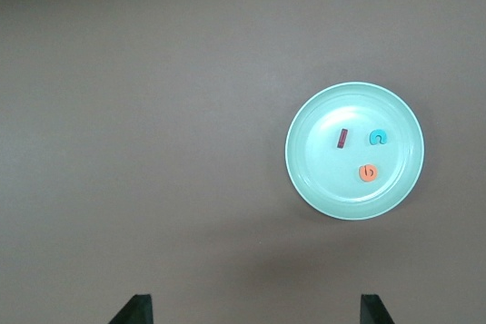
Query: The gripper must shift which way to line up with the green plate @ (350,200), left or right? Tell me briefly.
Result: Relative to the end effector, the green plate @ (350,200) falls on the right.
